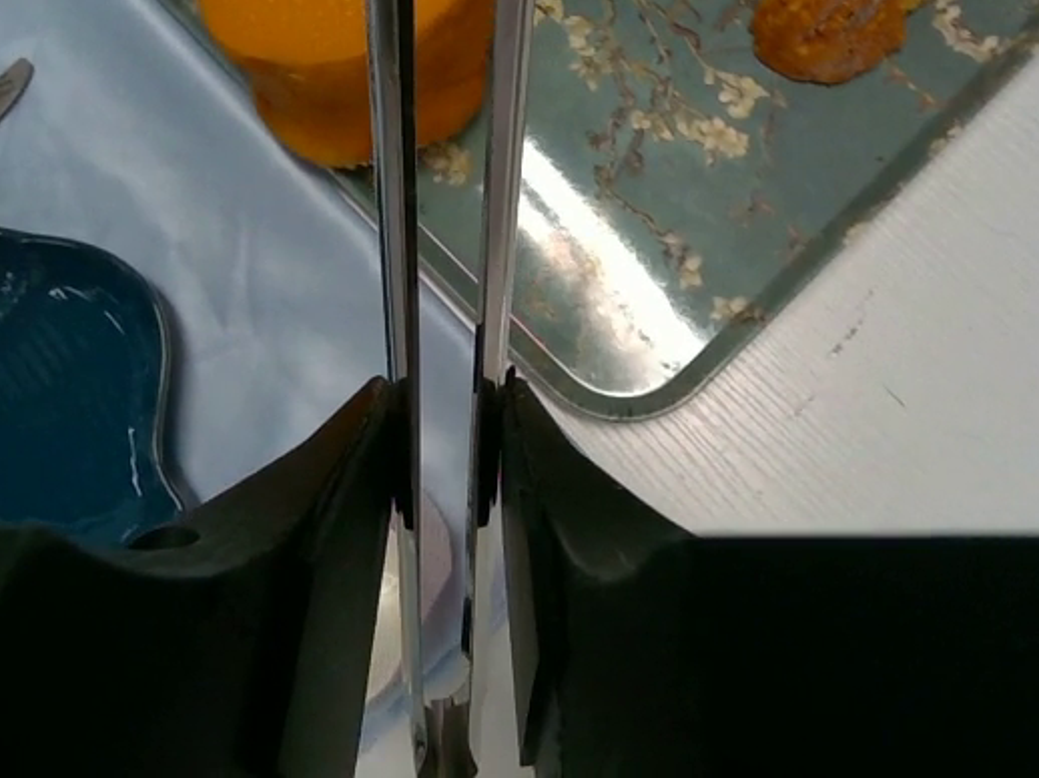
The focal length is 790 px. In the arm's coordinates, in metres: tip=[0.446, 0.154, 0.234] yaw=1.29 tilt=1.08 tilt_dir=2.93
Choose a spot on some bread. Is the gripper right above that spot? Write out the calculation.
Bread: pixel (835, 7)
Going straight down, the gripper lands at: (524, 433)
Gap right in the image ~ 0.135 m
Gap up in the image ~ 0.177 m
Image right, in the arm's axes = (cos(yaw), sin(yaw)) = (cos(1.29), sin(1.29)) = (0.277, 0.961)
Image up, in the arm's axes = (-sin(yaw), cos(yaw)) = (-0.961, 0.277)
Move = gap right * image right + gap up * image up = 0.135 * (0.277, 0.961) + 0.177 * (-0.961, 0.277) = (-0.133, 0.179) m
New position = tip + move = (0.446, 0.154) + (-0.133, 0.179) = (0.313, 0.333) m
Distance to move = sqrt((-0.133)**2 + 0.179**2) = 0.223 m
Lined up (within 0.02 m)? 0.223 >= 0.02, so no
